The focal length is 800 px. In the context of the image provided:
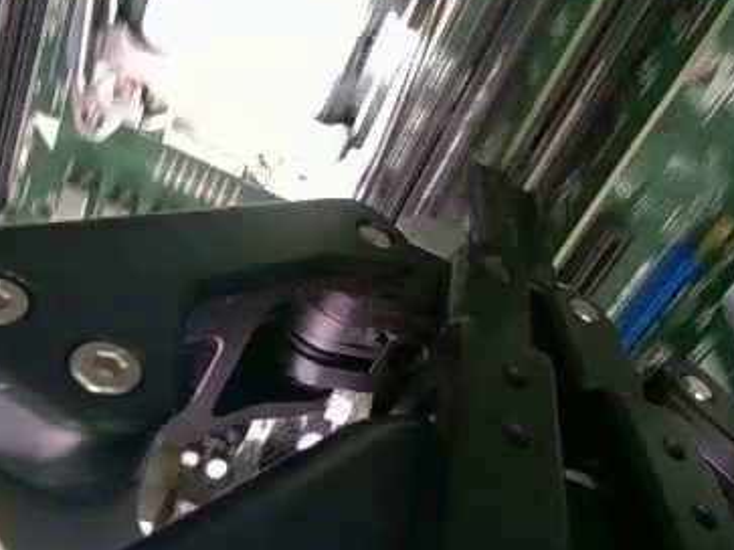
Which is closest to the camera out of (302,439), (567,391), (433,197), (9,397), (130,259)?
(9,397)

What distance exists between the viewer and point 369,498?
2.99 inches

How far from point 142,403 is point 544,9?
130mm

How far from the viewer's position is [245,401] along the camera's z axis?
4.06 inches

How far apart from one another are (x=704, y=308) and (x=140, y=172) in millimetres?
138

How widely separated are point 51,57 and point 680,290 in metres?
0.157

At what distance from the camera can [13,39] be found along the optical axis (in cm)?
18.8

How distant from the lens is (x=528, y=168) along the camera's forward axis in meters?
0.186

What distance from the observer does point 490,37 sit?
0.171 meters

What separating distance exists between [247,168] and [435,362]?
0.107m

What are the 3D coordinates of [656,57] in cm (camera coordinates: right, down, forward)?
(5.8, -4.4, 15.6)

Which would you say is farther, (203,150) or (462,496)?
(203,150)

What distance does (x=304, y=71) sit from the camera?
0.177 m

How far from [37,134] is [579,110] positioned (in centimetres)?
13.0

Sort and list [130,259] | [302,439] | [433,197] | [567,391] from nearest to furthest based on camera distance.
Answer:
1. [130,259]
2. [567,391]
3. [433,197]
4. [302,439]

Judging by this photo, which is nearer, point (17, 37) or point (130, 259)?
point (130, 259)

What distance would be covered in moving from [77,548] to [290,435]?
0.579 ft

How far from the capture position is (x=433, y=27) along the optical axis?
0.171m

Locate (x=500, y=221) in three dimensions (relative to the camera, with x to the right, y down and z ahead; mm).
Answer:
(24, -10, 141)

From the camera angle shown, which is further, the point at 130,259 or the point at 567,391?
the point at 567,391

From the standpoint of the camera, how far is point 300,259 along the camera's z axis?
10.4 cm

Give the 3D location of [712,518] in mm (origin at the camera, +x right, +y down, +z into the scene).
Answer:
(37, 26, 83)

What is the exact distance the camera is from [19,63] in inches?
7.54
